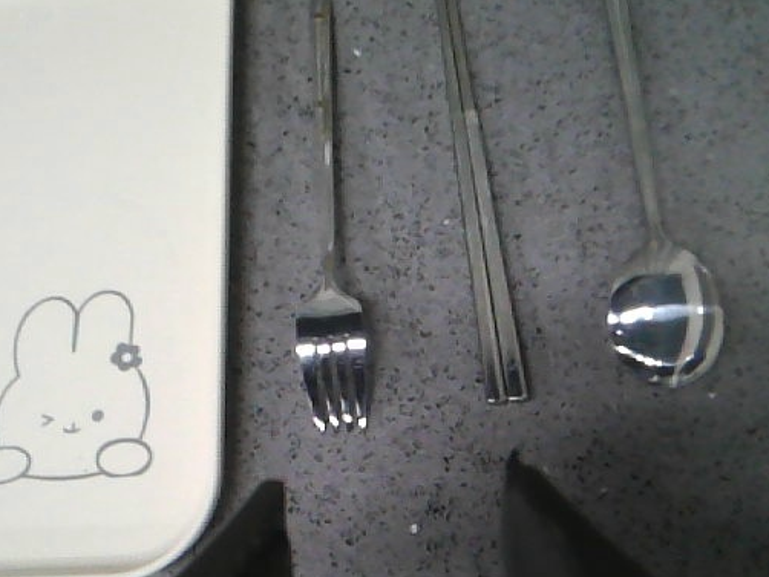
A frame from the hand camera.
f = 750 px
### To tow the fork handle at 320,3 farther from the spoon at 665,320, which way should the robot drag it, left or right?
left

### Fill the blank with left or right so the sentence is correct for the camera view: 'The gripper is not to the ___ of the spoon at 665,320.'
right

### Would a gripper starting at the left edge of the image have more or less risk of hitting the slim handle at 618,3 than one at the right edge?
less

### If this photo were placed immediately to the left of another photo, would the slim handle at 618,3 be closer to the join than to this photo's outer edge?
yes

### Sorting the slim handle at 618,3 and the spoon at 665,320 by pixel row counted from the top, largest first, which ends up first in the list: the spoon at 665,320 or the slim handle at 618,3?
the spoon

